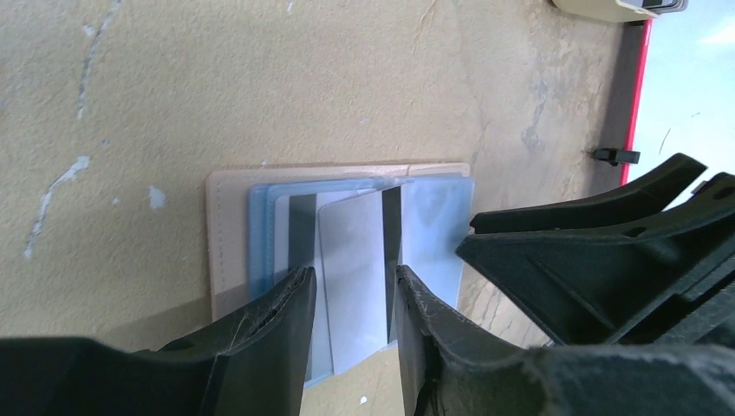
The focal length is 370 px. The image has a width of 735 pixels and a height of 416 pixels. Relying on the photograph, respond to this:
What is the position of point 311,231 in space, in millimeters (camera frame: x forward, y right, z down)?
(156, -26, 8)

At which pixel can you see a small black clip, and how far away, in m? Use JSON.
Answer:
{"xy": [613, 157], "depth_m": 0.386}

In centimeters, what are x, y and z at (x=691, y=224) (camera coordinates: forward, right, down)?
(14.4, 12.4, 0.5)

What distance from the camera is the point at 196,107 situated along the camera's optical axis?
0.12 meters

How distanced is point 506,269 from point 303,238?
10.5 cm

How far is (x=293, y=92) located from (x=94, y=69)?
62 millimetres

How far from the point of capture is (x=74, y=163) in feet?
0.33

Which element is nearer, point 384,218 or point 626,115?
point 384,218

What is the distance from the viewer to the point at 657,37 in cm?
37.7

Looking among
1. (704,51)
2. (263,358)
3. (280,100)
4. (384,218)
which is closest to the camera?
(263,358)

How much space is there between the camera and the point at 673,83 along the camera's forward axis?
38.5cm

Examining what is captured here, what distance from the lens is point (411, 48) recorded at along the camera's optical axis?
181 mm

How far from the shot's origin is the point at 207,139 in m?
0.12

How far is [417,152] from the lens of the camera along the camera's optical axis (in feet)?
0.66

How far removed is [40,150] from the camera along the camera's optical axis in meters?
0.10

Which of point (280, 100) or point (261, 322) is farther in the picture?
point (280, 100)

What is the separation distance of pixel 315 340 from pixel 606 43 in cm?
40.2

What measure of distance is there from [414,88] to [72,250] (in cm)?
15.4
